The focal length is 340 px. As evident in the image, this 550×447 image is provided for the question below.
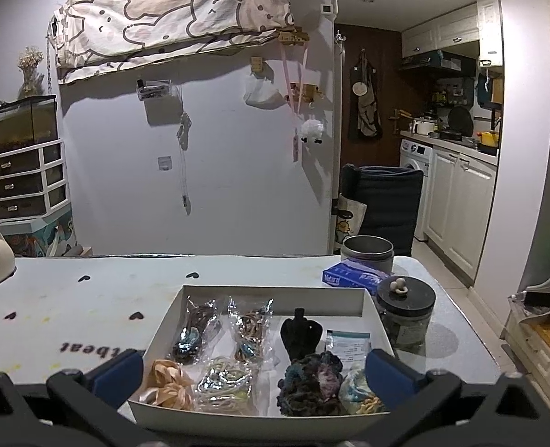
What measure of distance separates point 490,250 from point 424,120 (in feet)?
5.06

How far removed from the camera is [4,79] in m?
1.13

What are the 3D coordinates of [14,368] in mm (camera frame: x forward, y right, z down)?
(397, -419, 220)

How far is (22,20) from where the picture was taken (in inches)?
41.31

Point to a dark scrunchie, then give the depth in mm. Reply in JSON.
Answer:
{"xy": [312, 383], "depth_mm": 356}

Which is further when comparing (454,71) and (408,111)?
(408,111)

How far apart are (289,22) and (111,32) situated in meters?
0.69

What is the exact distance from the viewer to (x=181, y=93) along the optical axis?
123.8 centimetres

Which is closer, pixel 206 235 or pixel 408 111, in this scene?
pixel 206 235

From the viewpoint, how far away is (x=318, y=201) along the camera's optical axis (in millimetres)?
1394

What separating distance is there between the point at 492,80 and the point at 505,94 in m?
0.44

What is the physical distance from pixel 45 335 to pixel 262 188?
1009 millimetres

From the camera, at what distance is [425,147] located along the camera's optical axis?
2.66 m

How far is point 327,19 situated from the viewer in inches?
45.06

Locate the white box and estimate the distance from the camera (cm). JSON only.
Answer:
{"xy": [273, 291], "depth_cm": 56.9}

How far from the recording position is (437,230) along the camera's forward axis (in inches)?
100.92

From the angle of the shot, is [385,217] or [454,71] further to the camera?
[454,71]

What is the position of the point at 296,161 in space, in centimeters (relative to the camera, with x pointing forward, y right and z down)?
(133.9, 8.5, -24.3)

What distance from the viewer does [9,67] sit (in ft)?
3.66
